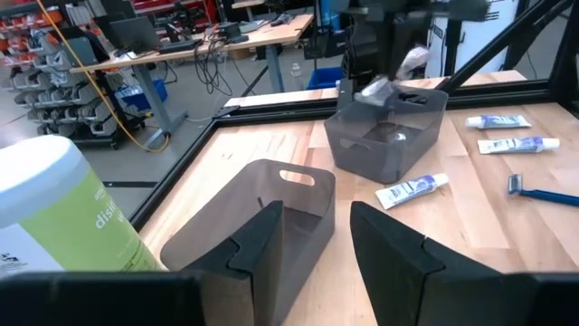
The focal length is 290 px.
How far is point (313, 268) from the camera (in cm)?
35.8
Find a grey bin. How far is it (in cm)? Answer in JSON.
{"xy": [389, 145], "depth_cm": 41.3}
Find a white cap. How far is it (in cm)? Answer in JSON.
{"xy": [552, 143], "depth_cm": 44.8}
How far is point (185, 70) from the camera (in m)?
4.72
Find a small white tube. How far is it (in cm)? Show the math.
Pixel: (404, 191)
Edges: (380, 201), (446, 175)
Span in pixels = sqrt((446 - 380)^2 + (201 - 175)^2) = 71 px
Physical span ≈ 10.4 cm
Depth = focal length * physical span / span in pixels = 290 * 10.4 / 71 = 42.5 cm
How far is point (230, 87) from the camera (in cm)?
340.8
